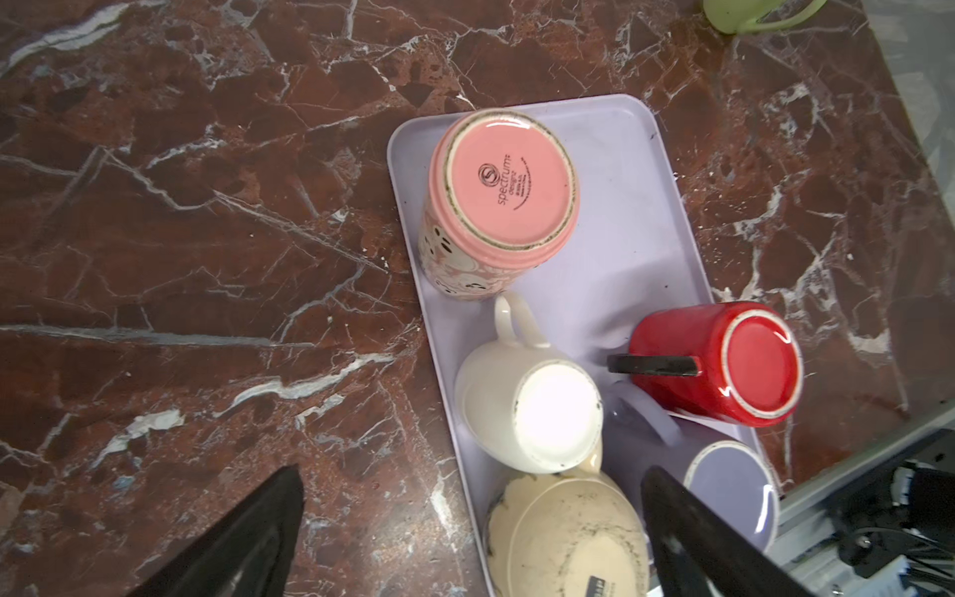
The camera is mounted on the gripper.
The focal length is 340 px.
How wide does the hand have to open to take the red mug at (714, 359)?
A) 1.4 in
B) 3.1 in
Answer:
B
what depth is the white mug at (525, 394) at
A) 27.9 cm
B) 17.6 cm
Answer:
B
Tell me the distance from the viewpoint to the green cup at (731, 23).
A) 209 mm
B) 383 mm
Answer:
B
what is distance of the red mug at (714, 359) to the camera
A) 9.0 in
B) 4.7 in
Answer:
A
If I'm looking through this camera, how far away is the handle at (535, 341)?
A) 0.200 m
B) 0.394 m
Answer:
A
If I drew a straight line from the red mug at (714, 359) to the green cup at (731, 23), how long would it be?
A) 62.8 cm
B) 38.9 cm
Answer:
B
